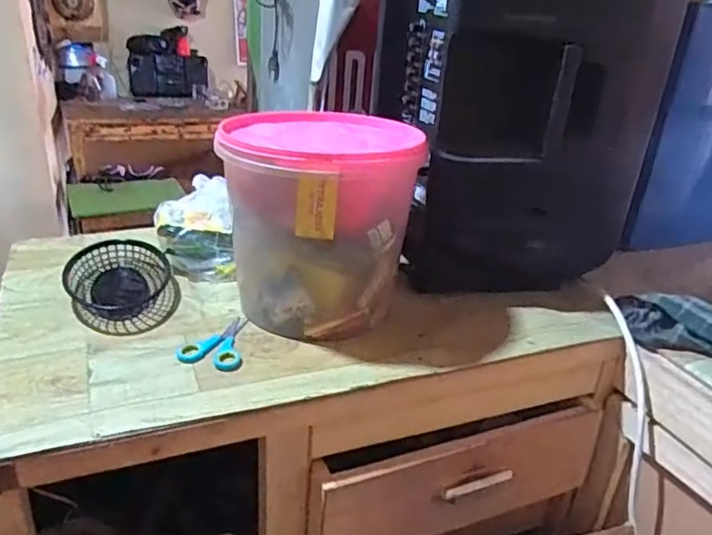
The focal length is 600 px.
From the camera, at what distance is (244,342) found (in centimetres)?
73.8

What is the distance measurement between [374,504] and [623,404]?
15.16 inches

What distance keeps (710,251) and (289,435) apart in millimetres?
850

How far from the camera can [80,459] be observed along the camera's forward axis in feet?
1.88

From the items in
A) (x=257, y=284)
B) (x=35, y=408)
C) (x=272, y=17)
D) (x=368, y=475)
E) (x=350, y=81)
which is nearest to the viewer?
(x=35, y=408)

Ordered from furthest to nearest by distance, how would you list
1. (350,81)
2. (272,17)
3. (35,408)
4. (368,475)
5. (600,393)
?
(272,17) → (350,81) → (600,393) → (368,475) → (35,408)

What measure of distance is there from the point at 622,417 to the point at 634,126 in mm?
396

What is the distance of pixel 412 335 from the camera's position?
777 mm

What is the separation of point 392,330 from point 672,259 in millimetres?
617

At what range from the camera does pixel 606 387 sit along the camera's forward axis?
84.4 cm

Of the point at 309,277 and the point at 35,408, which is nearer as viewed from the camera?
the point at 35,408

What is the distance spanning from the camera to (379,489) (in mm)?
684

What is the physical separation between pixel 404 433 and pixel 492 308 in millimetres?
247

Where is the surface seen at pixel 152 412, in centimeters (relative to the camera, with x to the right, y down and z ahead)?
(-21.1, 15.0, 60.8)

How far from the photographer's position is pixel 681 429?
29.54 inches

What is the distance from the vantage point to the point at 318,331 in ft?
2.44

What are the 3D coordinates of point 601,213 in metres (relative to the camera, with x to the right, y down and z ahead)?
(0.347, -0.076, 0.853)

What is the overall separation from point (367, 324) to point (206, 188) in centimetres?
35.8

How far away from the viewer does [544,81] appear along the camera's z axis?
0.75m

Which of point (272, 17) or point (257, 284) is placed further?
point (272, 17)

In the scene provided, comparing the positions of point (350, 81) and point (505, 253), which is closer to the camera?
point (505, 253)

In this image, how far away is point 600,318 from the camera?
0.84 metres

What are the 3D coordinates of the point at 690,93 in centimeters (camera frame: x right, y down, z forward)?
(56.6, -29.4, 102.7)
